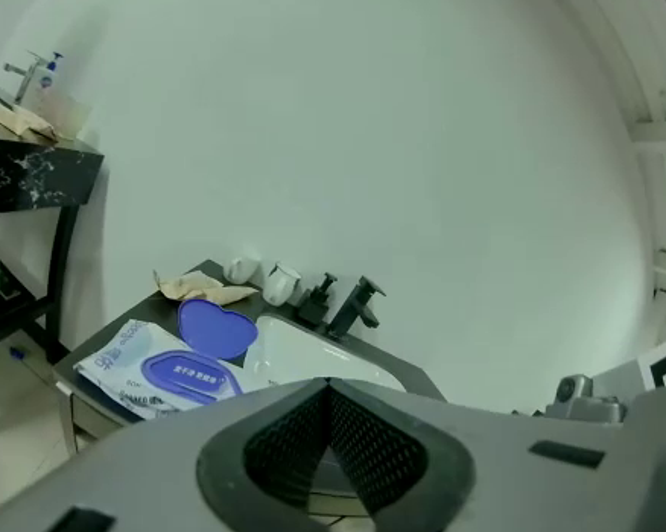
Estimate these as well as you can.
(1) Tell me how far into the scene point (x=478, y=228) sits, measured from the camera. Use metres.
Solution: 0.659 m
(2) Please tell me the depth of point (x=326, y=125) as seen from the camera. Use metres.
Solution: 0.532 m
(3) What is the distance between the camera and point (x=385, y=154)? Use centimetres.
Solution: 57.0 cm
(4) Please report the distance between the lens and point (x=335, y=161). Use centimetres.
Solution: 55.8 cm
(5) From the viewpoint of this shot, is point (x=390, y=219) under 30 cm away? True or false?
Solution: false
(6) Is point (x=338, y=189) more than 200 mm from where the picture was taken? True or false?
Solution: true
